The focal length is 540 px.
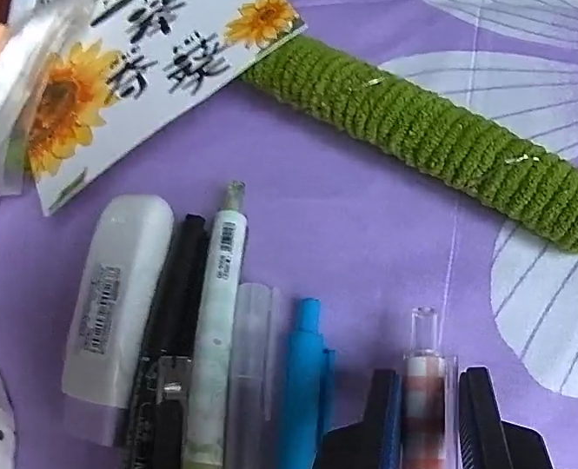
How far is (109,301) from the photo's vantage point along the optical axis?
0.507 ft

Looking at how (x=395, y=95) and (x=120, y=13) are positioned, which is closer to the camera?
(x=395, y=95)

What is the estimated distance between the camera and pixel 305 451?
0.126 m

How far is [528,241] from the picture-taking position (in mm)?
141

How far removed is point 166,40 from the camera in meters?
0.183

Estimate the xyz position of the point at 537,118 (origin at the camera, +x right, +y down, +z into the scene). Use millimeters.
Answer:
(79, -39, 158)

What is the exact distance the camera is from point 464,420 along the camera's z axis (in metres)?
0.100

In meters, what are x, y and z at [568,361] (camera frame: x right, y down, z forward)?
(0.071, 0.034, 0.122)

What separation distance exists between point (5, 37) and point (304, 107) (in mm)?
122

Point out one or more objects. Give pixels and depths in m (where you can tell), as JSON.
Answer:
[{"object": "white correction tape", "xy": [121, 295], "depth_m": 0.154}, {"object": "black marker", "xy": [162, 346], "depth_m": 0.150}, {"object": "blue pen", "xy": [306, 389], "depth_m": 0.134}, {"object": "clear pen", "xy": [252, 373]}, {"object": "green-white pen", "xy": [215, 346], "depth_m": 0.141}, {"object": "card", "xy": [155, 69], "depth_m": 0.179}]

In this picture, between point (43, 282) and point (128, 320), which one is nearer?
point (128, 320)

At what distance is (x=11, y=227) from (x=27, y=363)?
0.063m

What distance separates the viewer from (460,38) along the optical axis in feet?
0.599

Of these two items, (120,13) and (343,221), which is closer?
(343,221)

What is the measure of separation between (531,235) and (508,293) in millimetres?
19

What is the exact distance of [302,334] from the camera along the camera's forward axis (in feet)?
0.461

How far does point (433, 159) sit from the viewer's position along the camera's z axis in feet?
0.471

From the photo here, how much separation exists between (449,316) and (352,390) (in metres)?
0.033
